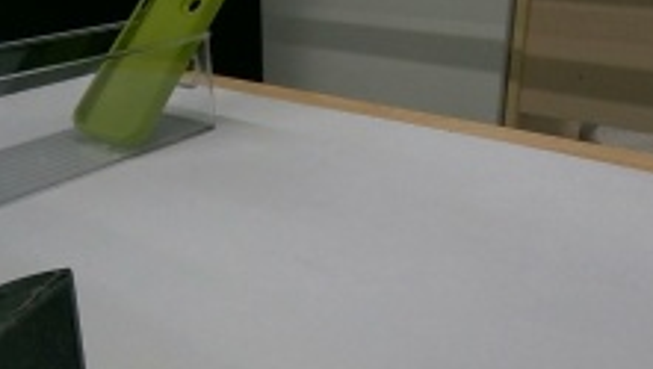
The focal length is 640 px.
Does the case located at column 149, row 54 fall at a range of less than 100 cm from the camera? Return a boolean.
True
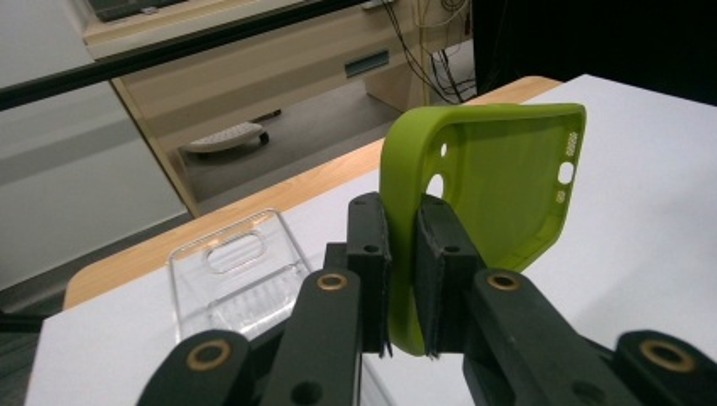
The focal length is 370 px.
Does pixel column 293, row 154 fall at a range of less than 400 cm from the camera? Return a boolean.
True
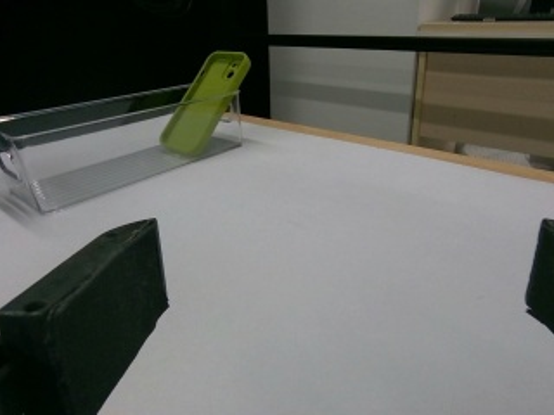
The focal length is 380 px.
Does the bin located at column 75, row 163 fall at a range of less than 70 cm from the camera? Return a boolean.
True
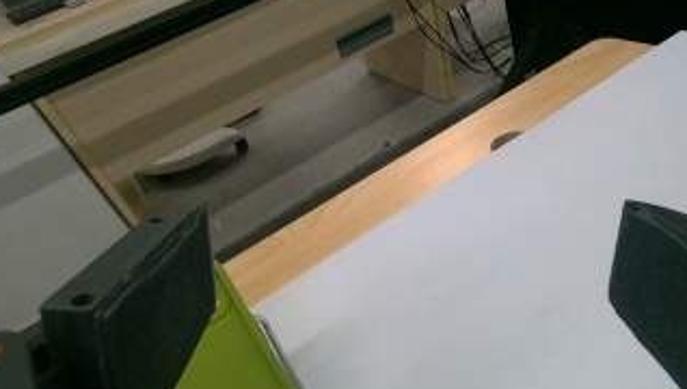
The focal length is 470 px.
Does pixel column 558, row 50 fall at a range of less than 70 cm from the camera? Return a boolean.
False
